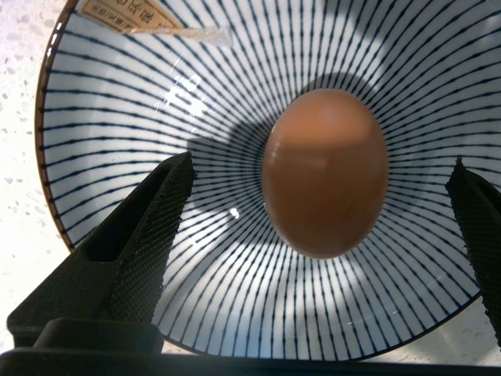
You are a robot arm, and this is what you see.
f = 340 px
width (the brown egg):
4.1 cm
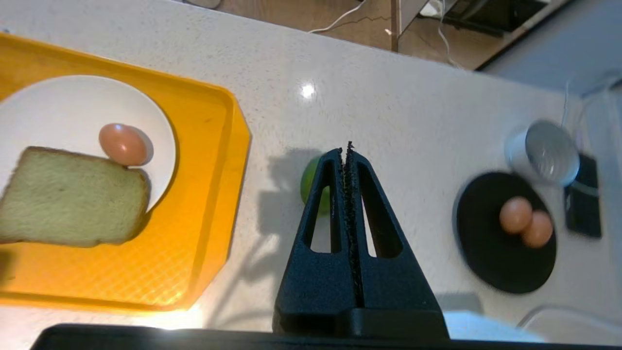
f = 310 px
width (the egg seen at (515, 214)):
6.0 cm
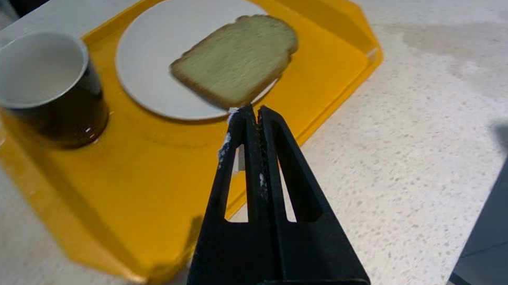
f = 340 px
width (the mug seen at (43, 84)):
8.4 cm
